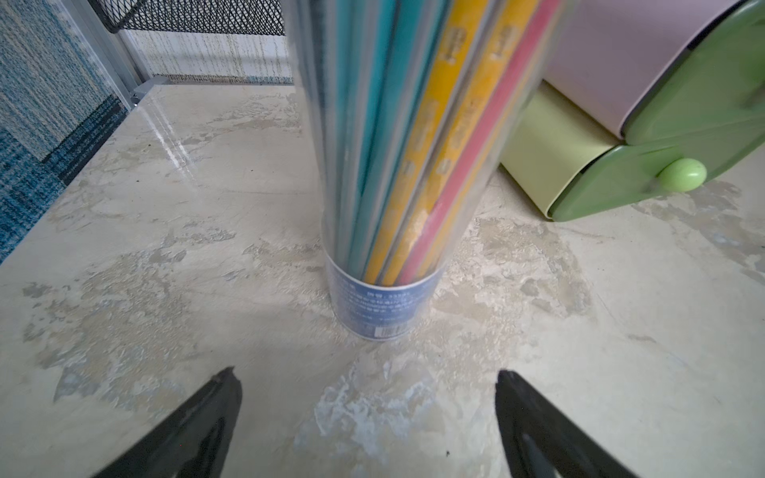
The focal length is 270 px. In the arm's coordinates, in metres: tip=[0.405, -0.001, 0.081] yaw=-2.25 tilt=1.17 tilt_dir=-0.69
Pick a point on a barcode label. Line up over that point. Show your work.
Barcode label: pixel (383, 332)
Where the gripper would land: (366, 413)
Offset right in the picture ≈ 0.009 m
Offset up in the picture ≈ 0.034 m
Picture right, in the arm's axes = (cos(yaw), sin(yaw)) = (cos(-2.25), sin(-2.25)) = (-0.628, -0.778)
Picture up, in the arm's axes = (-sin(yaw), cos(yaw)) = (0.778, -0.628)
Move = offset right × picture right + offset up × picture up = 0.009 × (-0.628, -0.778) + 0.034 × (0.778, -0.628) = (0.021, -0.028) m
Target = tip + move = (0.405, -0.001) + (0.021, -0.028) = (0.426, -0.029) m
Length of the move = √(0.021² + (-0.028)²) = 0.035 m
Lined up before moving (within 0.02 m)? 0.035 ≥ 0.02, so no
